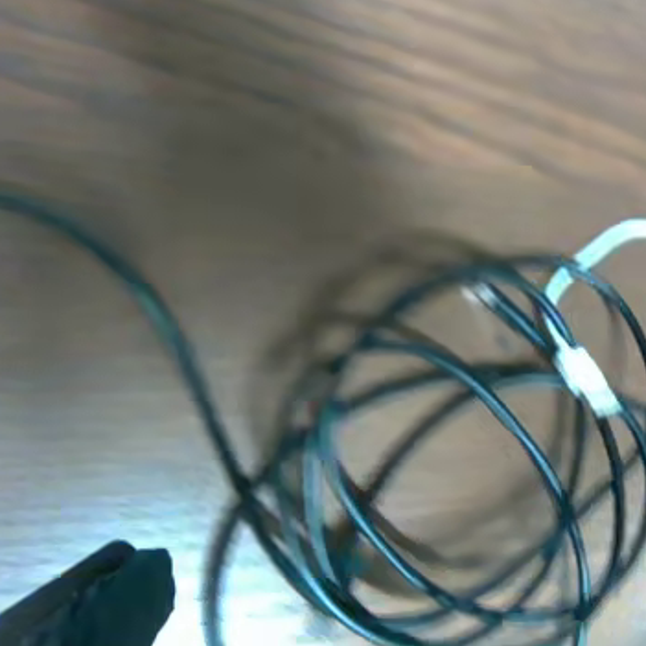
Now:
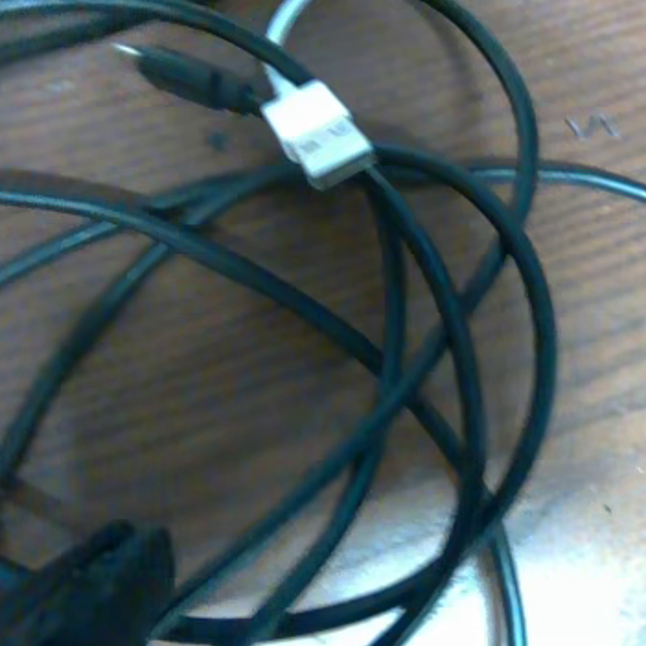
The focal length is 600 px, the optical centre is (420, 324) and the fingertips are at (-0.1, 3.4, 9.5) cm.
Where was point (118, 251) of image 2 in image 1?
[444, 388]
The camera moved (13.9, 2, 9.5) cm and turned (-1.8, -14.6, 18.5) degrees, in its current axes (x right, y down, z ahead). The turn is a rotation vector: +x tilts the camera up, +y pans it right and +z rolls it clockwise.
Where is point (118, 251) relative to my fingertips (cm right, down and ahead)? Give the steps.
In image 1: (444, 388)
Lens distortion: small
Without the rotation = (444, 388) rotated by (1.8, 14.6, -18.5) degrees = (617, 335)
Shift in x = 617 - 118 = 499 px
Pixels from centre = 617 - 420 = 197 px
Depth = (focal length · move right - pixels from centre · move ahead) / shift = (600 · 13.9 - 197 · 9.5) / 499 = (8340 - 1871.5) / 499 = 6468.5 / 499 = 13.0 cm
Right of the camera = (x - centre x) · depth / focal length = (118 - 420) · 13.0 / 600 = -6.5 cm
Down from the camera = (y - centre y) · depth / focal length = (251 - 324) · 13.0 / 600 = -1.6 cm
Offset = (right, down, depth) - fingertips = (-6.5, -1.6, 13.0) - (-0.1, 3.4, 9.5) = (-6.4, -5.0, 3.5) cm
If I closed now, would that point be between the fingertips? no
